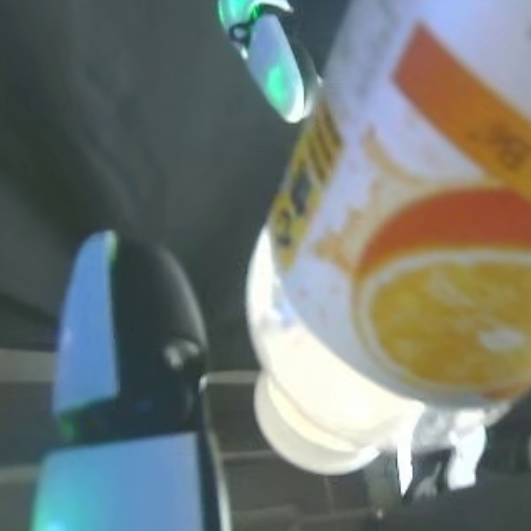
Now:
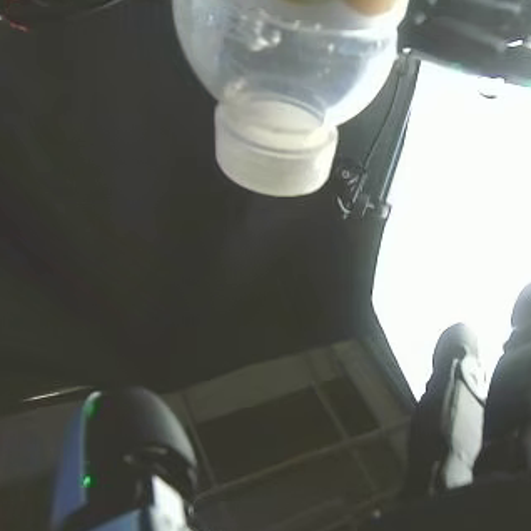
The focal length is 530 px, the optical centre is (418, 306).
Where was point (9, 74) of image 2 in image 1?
[103, 45]
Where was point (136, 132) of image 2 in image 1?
[210, 135]
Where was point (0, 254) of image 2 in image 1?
[38, 205]
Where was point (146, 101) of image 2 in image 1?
[230, 109]
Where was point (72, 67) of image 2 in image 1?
[168, 57]
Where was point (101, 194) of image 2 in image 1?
[155, 180]
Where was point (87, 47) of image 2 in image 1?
[189, 43]
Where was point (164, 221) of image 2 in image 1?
[209, 223]
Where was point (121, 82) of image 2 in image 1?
[211, 85]
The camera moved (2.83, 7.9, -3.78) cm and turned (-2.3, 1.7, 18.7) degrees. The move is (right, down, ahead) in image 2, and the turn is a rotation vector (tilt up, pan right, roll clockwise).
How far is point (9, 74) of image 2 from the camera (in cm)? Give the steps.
Match in image 1: (103, 45)
Lens distortion: too large to triangulate
Estimated depth ≈ 52.5 cm
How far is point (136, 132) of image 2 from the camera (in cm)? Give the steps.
Match in image 1: (210, 135)
Lens distortion: too large to triangulate
Estimated depth ≈ 62.5 cm
